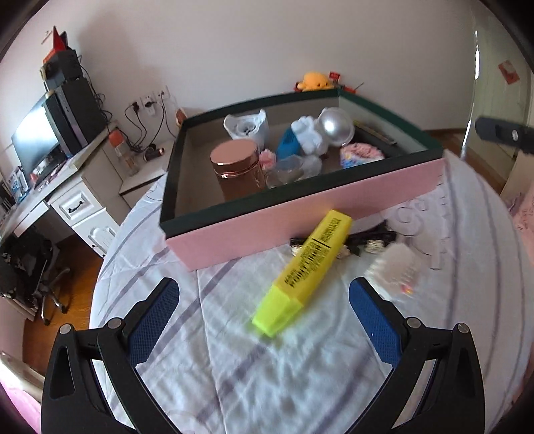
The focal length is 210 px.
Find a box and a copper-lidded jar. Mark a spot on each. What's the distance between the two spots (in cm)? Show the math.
Box: pixel (208, 231), depth ≈ 14.1 cm
Copper-lidded jar: pixel (236, 159), depth ≈ 17.1 cm
Difference across the image ≈ 6.2 cm
Depth difference = 17.1 - 14.1 = 3.0 cm
Straight-line distance = sqrt(difference across the image^2 + depth difference^2) = sqrt(6.2^2 + 3.0^2) = 6.9 cm
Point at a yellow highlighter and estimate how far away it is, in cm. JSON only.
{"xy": [288, 294], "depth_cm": 12.5}
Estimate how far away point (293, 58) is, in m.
0.950
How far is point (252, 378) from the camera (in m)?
0.103
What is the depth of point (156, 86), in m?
0.874
